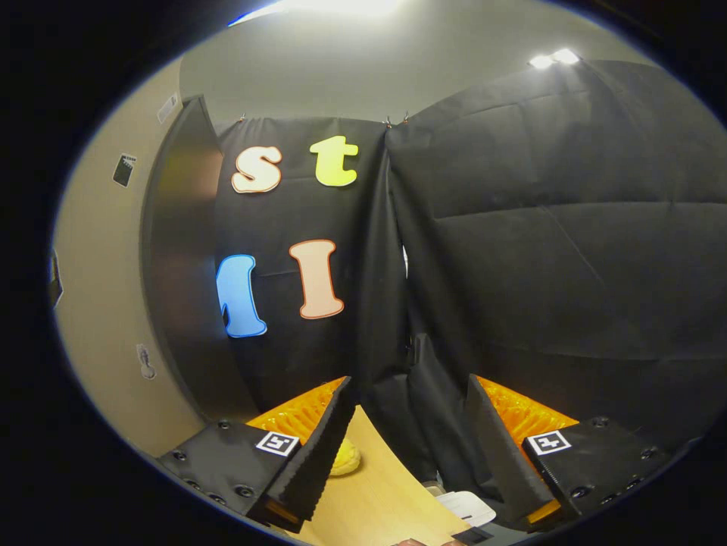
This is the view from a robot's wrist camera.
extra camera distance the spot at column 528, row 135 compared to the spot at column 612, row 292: 12.8 cm
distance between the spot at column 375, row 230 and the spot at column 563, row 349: 75.1 cm
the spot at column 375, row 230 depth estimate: 89.8 cm
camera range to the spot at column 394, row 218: 88.4 cm
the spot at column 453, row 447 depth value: 66.8 cm
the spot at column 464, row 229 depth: 57.9 cm
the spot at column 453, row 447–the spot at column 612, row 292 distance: 85.4 cm
